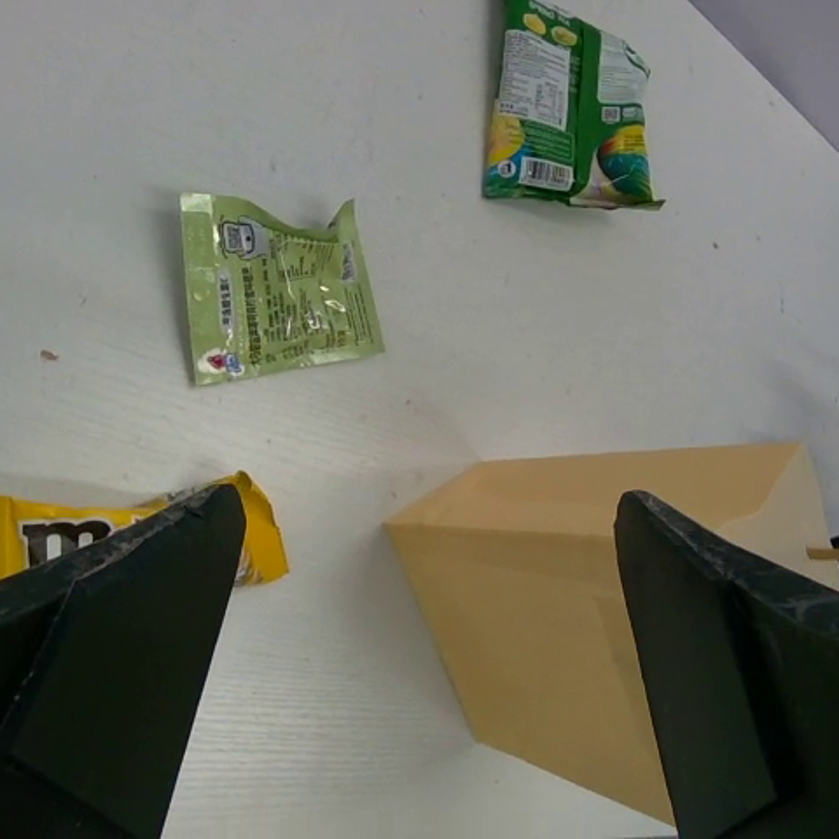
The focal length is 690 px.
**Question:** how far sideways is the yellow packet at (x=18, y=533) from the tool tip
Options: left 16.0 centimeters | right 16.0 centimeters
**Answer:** left 16.0 centimeters

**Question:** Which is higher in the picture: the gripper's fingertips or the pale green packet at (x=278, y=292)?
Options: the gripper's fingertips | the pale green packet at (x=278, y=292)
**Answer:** the pale green packet at (x=278, y=292)

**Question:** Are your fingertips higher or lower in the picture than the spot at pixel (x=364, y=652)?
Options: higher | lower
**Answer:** higher

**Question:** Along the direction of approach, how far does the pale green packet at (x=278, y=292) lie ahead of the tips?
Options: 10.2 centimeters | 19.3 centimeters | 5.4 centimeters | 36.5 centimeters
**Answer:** 19.3 centimeters

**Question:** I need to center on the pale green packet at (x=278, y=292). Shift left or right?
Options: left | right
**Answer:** left

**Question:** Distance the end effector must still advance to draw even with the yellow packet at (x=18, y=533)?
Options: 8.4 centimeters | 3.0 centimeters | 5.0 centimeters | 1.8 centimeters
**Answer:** 5.0 centimeters

